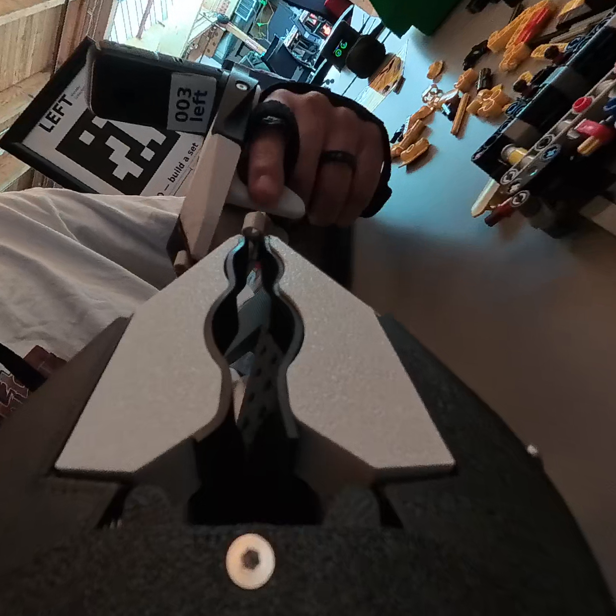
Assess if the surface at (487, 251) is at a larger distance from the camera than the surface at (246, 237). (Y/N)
Y
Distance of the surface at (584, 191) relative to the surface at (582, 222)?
Estimated: 12 mm.
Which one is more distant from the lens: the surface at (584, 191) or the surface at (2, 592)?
The surface at (584, 191) lies farther out.
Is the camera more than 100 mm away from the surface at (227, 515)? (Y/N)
Y
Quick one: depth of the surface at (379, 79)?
The camera is 547 mm from the surface at (379, 79).
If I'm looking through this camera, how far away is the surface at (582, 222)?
Approximately 168 mm.
